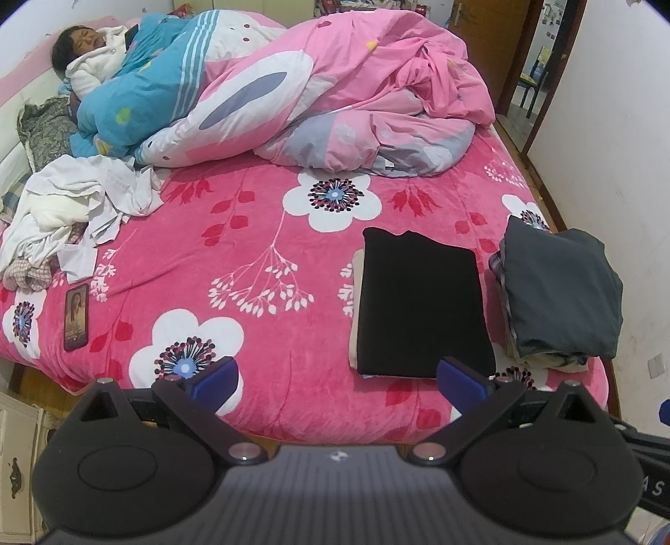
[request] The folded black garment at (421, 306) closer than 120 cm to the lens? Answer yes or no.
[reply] Yes.
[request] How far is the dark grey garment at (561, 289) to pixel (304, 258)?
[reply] Roughly 50.4 cm.
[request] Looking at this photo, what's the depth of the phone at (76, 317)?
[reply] Roughly 51.5 cm.
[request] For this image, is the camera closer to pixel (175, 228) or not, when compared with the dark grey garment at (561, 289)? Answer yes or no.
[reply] No.
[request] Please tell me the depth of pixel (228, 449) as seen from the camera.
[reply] Roughly 6.0 cm.
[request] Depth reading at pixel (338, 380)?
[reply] Roughly 50.1 cm.
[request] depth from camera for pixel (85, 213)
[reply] Roughly 61.5 cm.
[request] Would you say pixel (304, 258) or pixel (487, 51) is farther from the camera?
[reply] Pixel (487, 51).
